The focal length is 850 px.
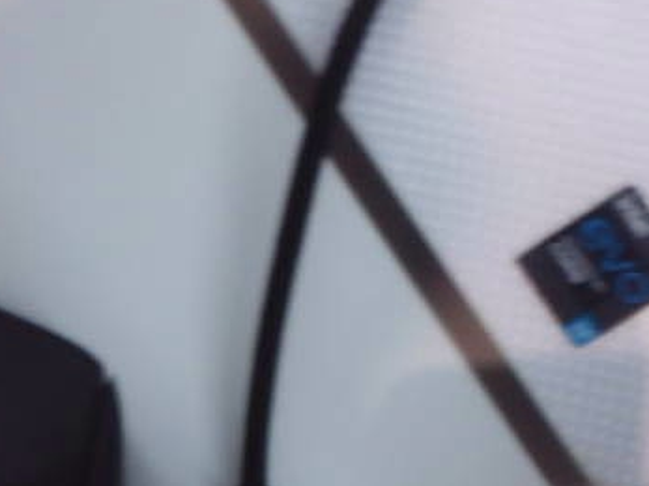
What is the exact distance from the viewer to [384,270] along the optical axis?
0.117 m

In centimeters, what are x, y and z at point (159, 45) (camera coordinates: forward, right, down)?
(11.8, -2.2, -2.7)

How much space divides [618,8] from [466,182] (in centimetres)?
2.9

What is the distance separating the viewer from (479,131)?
0.111 metres

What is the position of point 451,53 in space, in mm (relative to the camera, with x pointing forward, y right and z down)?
(111, 16, -24)

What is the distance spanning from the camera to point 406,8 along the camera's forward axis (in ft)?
0.366

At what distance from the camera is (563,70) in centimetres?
11.1

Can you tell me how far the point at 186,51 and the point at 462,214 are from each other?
0.044 metres

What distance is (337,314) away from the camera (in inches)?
4.63

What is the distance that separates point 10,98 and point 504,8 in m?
0.067

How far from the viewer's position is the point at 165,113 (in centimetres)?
11.8

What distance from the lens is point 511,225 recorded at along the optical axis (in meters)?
0.111

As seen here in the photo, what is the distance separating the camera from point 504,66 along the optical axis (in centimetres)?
11.1

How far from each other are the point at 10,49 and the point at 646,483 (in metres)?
0.103

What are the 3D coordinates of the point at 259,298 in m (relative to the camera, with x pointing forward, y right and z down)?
(0.118, -0.009, 0.008)

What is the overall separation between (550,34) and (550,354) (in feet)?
0.135

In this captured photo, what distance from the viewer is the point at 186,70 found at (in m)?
0.118

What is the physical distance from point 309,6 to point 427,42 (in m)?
0.016
